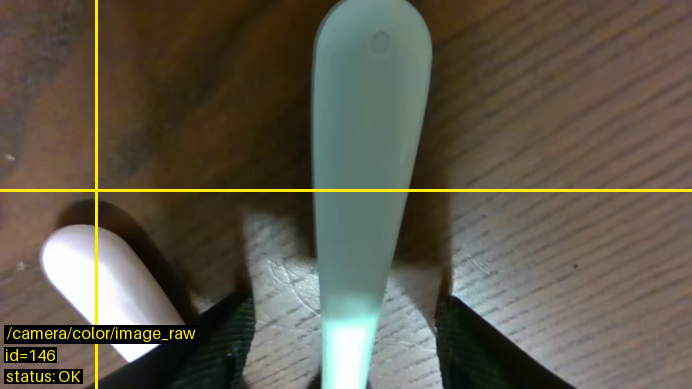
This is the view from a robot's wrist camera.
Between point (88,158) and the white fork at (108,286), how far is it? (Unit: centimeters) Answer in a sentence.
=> My estimate is 3.2 cm.
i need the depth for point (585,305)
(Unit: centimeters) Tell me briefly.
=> 9.8 cm.
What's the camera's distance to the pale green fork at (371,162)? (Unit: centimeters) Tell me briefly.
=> Maybe 7.6 cm.
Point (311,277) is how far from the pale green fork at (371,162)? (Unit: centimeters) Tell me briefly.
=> approx 3.7 cm
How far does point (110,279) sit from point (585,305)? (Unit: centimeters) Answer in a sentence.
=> I'd say 12.8 cm.
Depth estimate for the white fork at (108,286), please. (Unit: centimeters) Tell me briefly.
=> Approximately 8.7 cm.
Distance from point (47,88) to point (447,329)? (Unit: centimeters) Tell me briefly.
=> About 10.7 cm apart.
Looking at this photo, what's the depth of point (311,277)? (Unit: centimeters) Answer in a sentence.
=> I'd say 9.4 cm.
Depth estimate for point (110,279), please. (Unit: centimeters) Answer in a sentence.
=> Its depth is about 8.7 cm.
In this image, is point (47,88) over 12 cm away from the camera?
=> No
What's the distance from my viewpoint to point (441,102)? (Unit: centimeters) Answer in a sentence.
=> It's 7.6 cm away.
